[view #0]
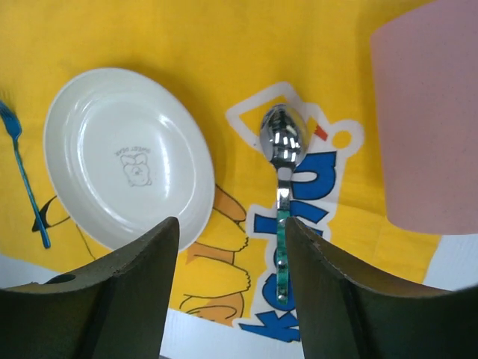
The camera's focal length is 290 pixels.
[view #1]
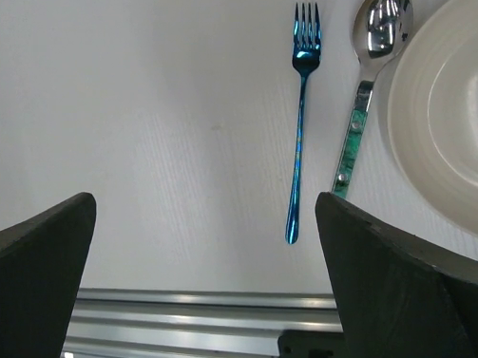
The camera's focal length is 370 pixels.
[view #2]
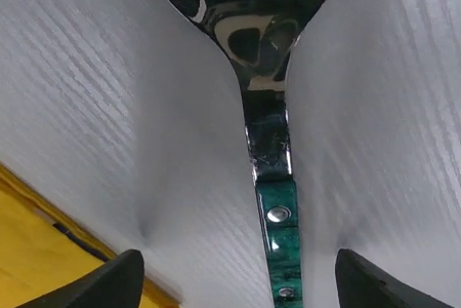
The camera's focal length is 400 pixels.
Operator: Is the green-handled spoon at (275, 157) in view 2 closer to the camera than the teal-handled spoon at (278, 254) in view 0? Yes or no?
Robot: Yes.
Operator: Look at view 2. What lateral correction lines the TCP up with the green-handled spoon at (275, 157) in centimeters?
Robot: Right: 1.1 centimetres.
